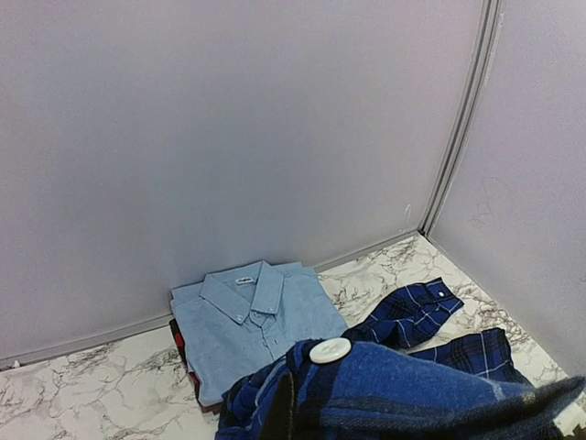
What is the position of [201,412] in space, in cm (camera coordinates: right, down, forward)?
(-15.8, 30.2, 42.5)

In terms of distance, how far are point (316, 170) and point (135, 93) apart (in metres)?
0.333

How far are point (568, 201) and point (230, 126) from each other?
0.682 metres

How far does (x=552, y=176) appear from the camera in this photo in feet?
1.663

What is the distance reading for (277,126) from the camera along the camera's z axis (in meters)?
0.463

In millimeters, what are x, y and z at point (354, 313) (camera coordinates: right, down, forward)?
(116, 180, 613)

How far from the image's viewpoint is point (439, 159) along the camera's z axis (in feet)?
2.402

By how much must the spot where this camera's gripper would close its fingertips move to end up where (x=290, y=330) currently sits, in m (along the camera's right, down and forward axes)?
(-0.014, 0.115, 0.387)

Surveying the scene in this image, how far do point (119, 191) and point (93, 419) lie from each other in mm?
388

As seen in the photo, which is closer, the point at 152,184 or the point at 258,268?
the point at 152,184

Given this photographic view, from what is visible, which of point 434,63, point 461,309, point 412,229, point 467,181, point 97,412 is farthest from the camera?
point 412,229

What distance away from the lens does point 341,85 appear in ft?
1.548

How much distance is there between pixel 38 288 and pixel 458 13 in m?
0.952

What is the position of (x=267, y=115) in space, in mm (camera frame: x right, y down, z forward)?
(-46, -166, 444)

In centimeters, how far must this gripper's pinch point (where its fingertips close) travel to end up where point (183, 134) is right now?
38.8

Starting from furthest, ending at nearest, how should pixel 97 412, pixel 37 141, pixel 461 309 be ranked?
pixel 461 309 → pixel 97 412 → pixel 37 141

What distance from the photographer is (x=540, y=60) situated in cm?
44.9

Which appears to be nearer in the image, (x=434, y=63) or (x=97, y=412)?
(x=97, y=412)

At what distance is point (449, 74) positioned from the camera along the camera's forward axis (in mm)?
570

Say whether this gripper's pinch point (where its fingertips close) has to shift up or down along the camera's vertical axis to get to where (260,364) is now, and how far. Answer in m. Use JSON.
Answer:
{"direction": "down", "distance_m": 0.152}

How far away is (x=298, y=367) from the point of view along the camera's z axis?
0.311 ft

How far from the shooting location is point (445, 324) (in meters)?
0.595

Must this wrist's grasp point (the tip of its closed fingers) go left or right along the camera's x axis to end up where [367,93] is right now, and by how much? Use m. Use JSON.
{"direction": "right", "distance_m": 0.121}

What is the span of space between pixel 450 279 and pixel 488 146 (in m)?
0.343

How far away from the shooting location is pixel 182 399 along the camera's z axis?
1.435 feet

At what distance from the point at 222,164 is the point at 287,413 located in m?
0.426
